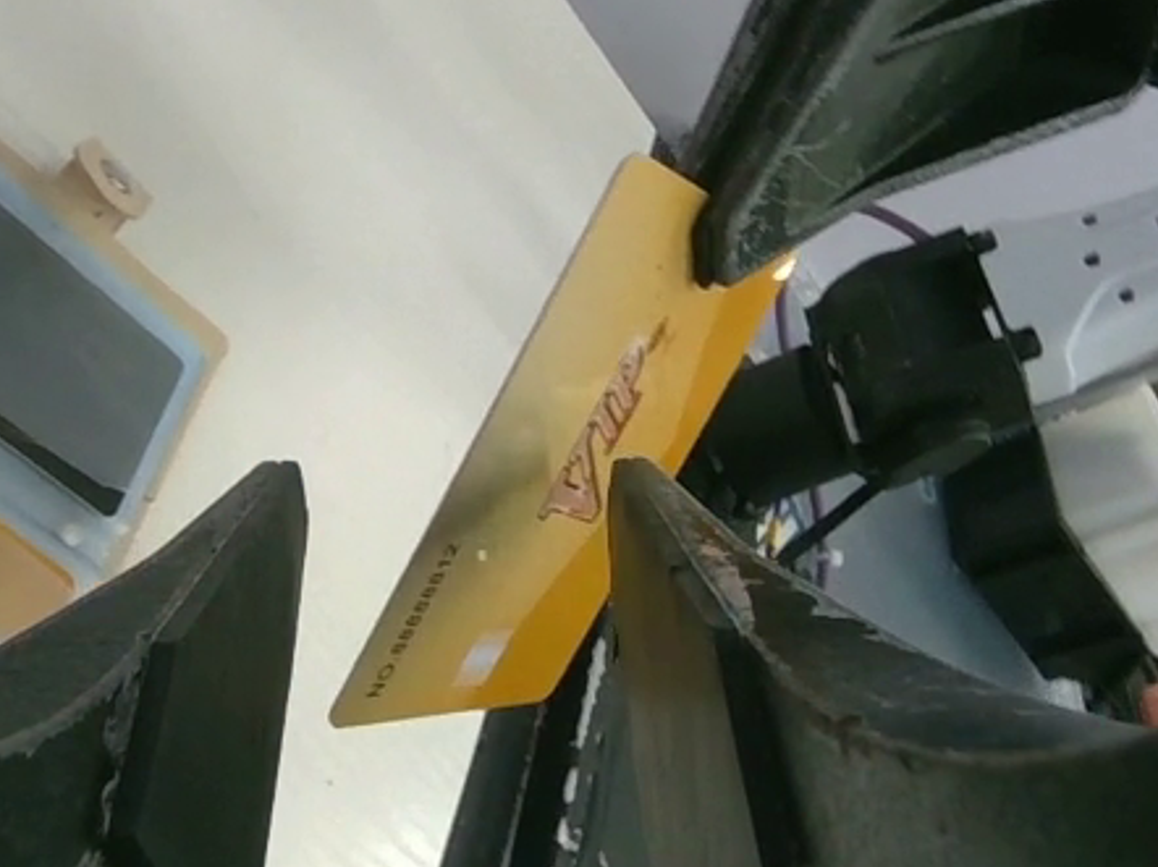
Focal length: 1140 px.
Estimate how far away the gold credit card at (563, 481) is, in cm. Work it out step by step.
Real size ~ 7.8 cm
Edges: (441, 714), (691, 242)
Size in pixels = sqrt((691 - 441)**2 + (714 - 242)**2) = 534 px
Distance = focal length * real size / size in pixels = 1140 * 7.8 / 534 = 16.7 cm
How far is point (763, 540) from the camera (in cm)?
53.8
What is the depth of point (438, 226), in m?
0.439
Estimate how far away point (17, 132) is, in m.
0.293
